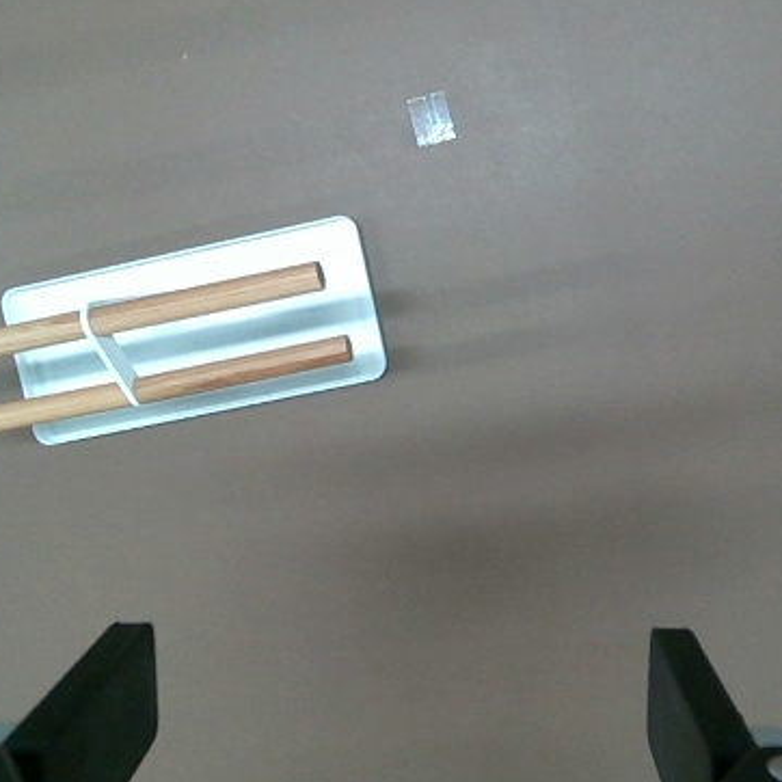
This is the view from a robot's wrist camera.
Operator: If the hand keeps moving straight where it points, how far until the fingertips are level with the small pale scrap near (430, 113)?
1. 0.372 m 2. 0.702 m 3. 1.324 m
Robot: 1
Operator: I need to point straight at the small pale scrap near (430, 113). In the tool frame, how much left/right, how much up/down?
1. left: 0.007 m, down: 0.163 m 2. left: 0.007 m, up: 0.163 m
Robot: 2
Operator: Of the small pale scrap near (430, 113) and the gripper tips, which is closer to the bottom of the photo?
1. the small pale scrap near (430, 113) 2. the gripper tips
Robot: 2
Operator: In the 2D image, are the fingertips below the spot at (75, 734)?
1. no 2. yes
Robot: 1
